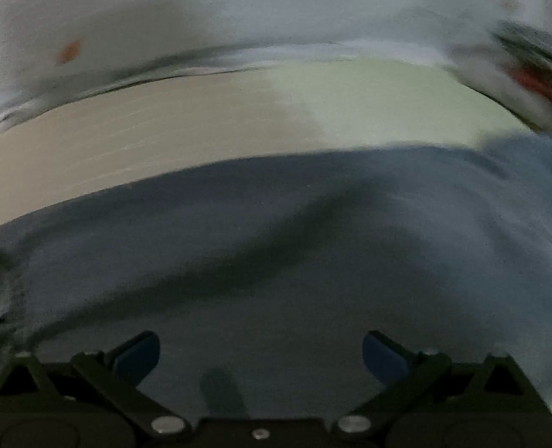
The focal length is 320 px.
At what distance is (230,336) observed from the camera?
177 millimetres

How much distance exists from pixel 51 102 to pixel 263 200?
54.2 centimetres

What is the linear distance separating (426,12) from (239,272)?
572mm

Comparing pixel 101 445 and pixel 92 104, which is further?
pixel 92 104

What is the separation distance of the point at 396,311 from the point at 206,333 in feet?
0.380

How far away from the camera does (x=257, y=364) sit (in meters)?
0.165

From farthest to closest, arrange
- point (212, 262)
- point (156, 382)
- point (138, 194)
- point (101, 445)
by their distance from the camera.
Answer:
1. point (138, 194)
2. point (212, 262)
3. point (156, 382)
4. point (101, 445)

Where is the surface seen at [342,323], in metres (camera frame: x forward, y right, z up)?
(0.177, 0.040, -0.058)

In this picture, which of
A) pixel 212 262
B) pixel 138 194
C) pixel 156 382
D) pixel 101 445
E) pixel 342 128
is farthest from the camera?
pixel 342 128

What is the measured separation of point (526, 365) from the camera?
13.7 cm

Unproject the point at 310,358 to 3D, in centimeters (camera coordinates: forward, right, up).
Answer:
(16.5, 2.0, -7.5)

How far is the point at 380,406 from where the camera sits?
0.192 ft

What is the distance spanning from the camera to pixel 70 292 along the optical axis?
0.192 meters

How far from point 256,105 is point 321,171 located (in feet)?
0.533

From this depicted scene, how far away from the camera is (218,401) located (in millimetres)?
151

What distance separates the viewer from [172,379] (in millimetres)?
158

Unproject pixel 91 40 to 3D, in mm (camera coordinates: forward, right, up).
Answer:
(388, -291, 307)

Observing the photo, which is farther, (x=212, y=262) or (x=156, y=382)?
(x=212, y=262)

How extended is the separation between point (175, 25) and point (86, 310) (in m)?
0.430

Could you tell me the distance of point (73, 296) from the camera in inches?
7.45

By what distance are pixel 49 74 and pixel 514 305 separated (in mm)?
703

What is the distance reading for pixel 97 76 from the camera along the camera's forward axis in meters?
0.453
